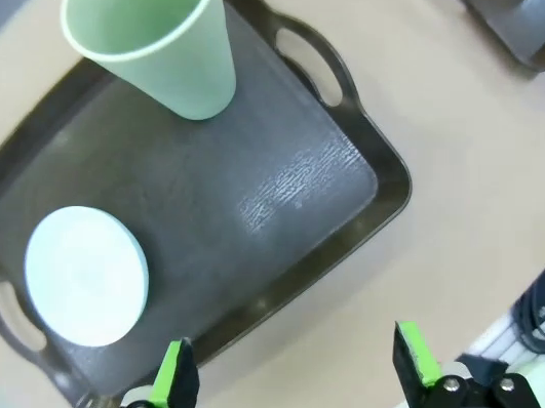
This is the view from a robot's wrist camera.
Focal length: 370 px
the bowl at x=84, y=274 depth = 25 centimetres
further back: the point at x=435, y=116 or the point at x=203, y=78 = The point at x=435, y=116
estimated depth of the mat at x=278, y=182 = 32 centimetres
